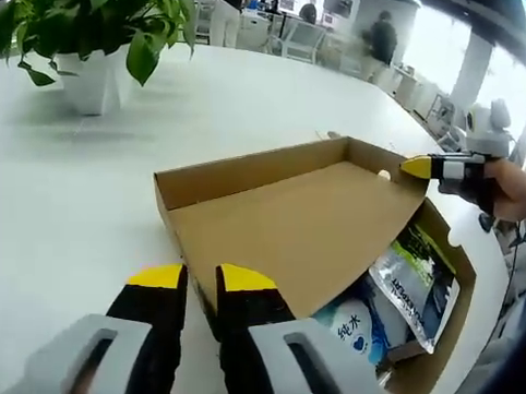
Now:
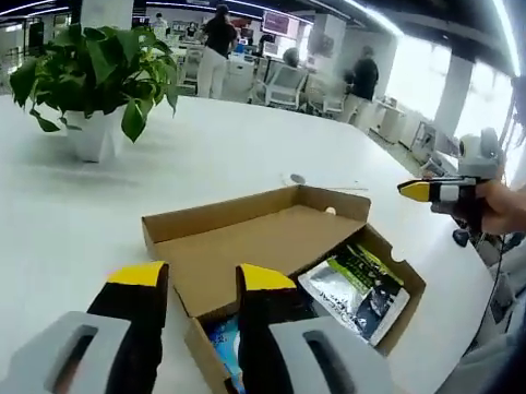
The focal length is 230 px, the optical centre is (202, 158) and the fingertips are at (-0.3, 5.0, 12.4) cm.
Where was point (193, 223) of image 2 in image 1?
[216, 181]
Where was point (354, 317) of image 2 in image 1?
[419, 315]
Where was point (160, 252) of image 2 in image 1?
[176, 221]
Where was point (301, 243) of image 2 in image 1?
[354, 217]
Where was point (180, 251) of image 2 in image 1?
[201, 220]
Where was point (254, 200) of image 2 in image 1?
[293, 152]
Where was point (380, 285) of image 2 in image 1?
[439, 274]
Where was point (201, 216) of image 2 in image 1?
[225, 172]
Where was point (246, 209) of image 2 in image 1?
[282, 163]
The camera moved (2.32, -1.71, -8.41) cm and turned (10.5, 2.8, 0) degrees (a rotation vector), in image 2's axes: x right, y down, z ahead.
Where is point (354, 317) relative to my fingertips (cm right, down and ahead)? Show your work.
In image 1: (419, 315)
Lens distortion: too large to triangulate
Estimated depth ≈ 16.1 cm
Right of the camera ≈ 16.3 cm
Down from the camera ≈ 17.0 cm
Offset = (right, down, depth) − fingertips = (16.3, 17.0, 16.1) − (-0.3, 5.0, 12.4) = (16.6, 12.0, 3.7) cm
Between the fingers? no
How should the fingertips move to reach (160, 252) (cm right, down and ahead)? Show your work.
In image 1: (176, 221)
Lens distortion: too large to triangulate
Estimated depth ≈ 26.9 cm
Right of the camera ≈ -5.3 cm
Down from the camera ≈ 11.8 cm
Offset = (right, down, depth) − fingertips = (-5.3, 11.8, 26.9) − (-0.3, 5.0, 12.4) = (-5.0, 6.8, 14.5) cm
Between the fingers? no
